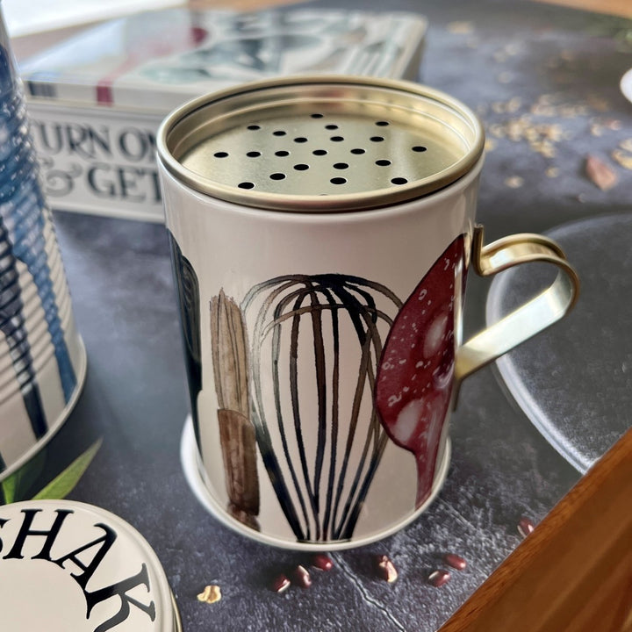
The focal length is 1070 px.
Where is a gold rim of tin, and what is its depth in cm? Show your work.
Location: (306, 102)
Opposite edges: (156, 139), (483, 133)
Size in pixels = √((483 - 156)² + (139 - 133)²) = 327 px
Physical size ≈ 7.7 cm
Distance = focal length · physical size / size in pixels = 1070 · 7.7 / 327 = 25.2 cm
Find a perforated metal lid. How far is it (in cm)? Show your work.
Location: (320, 142)
Opposite edges: (157, 145), (481, 140)
Size in pixels = √((481 - 157)² + (145 - 140)²) = 324 px
Physical size ≈ 7.6 cm
Distance = focal length · physical size / size in pixels = 1070 · 7.6 / 324 = 25.1 cm
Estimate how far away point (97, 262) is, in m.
0.38
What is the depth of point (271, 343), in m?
0.24
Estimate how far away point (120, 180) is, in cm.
40.0
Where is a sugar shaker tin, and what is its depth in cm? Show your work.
Location: (329, 297)
Opposite edges: (322, 549), (340, 75)
Size in pixels = √((340 - 322)² + (549 - 75)²) = 474 px
Physical size ≈ 10.9 cm
Distance = focal length · physical size / size in pixels = 1070 · 10.9 / 474 = 24.6 cm
